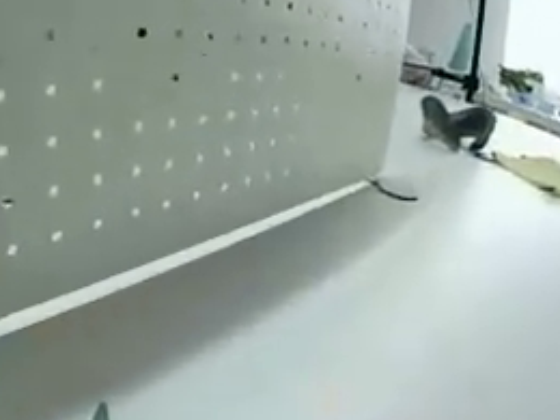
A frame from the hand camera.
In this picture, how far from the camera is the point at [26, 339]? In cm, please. Around 20.5 centimeters
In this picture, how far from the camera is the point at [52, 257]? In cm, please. Around 21.7 centimeters
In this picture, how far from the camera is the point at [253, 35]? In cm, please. Around 28.5 centimeters
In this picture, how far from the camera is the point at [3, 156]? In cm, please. Around 17.6 centimeters
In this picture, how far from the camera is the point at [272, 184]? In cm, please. Around 36.6 centimeters
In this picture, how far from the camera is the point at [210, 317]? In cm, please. Around 25.9 centimeters
